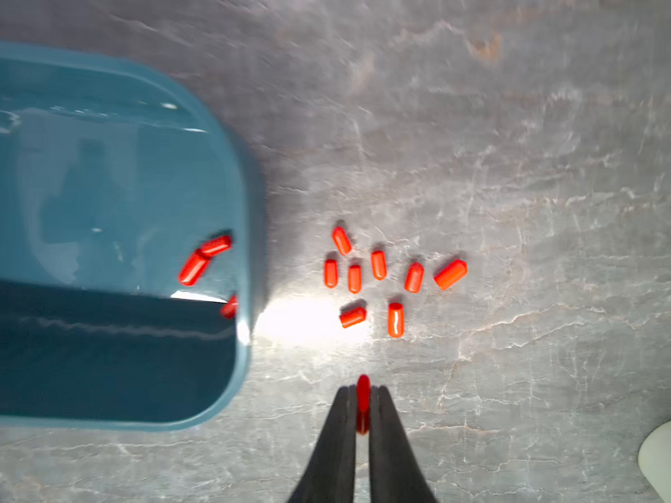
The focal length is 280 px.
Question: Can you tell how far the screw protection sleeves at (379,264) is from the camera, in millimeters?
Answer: 190

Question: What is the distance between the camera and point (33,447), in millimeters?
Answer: 253

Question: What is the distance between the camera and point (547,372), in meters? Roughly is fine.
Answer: 0.21

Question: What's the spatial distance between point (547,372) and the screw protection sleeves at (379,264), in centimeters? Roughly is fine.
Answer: 16

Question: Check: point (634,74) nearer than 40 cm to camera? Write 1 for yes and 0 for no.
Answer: 1

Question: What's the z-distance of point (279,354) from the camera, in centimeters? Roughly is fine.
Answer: 22

